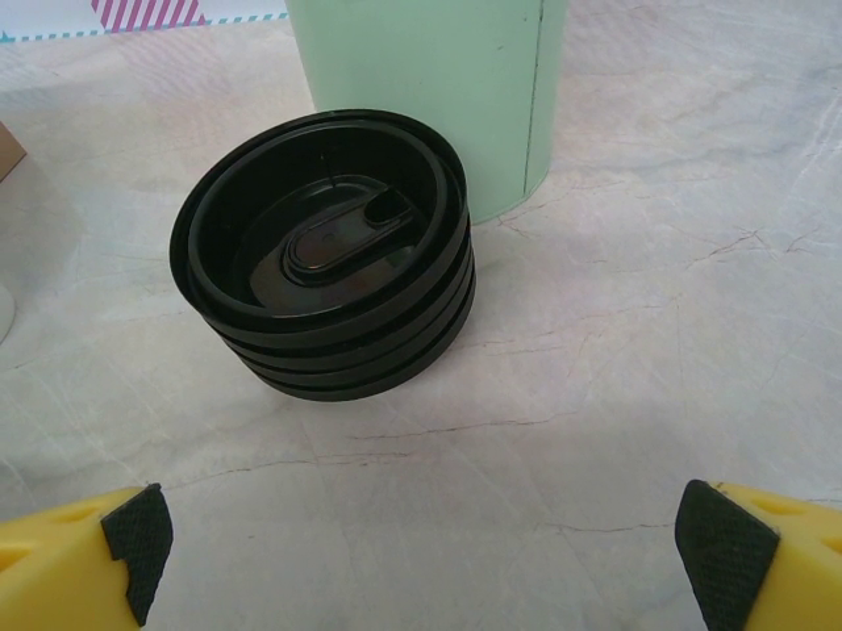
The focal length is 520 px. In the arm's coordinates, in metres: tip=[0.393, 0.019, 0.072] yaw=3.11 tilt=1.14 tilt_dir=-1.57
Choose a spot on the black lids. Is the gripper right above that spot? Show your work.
Black lids: at (329, 257)
Going straight down, the gripper lands at: (442, 585)
Offset right in the picture ≈ -0.030 m
Offset up in the picture ≈ 0.085 m
Picture right, in the arm's axes = (cos(yaw), sin(yaw)) = (cos(3.11), sin(3.11)) = (-1.000, 0.032)
Picture up, in the arm's axes = (-sin(yaw), cos(yaw)) = (-0.032, -1.000)
Move = offset right · picture right + offset up · picture up = -0.030 · (-1.000, 0.032) + 0.085 · (-0.032, -1.000) = (0.027, -0.086) m
New position = tip + move = (0.393, 0.019) + (0.027, -0.086) = (0.420, -0.067) m
Length of the move = √(0.027² + (-0.086)²) = 0.090 m
Lined up (within 0.02 m)? 0.090 ≥ 0.02, so no
